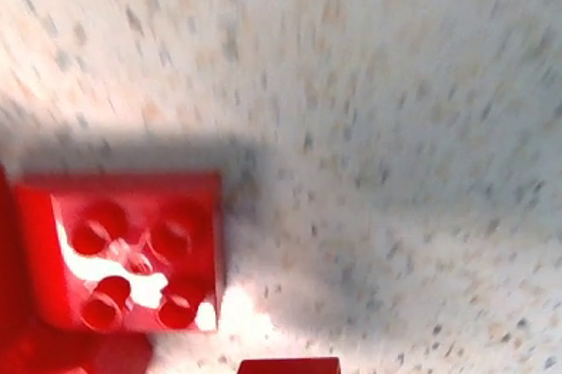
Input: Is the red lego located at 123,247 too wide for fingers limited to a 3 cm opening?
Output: yes
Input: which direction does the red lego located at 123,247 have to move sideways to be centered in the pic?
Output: right
